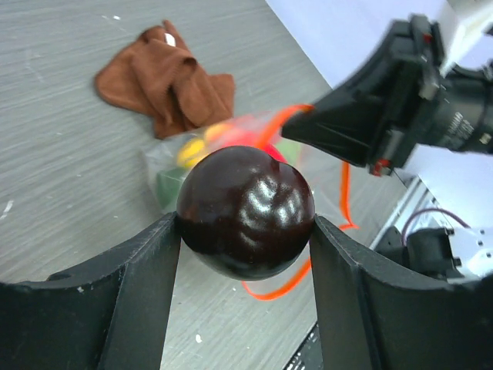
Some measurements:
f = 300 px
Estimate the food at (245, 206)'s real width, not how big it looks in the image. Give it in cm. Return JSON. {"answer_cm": 6}
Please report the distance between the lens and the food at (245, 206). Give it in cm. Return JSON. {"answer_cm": 12}
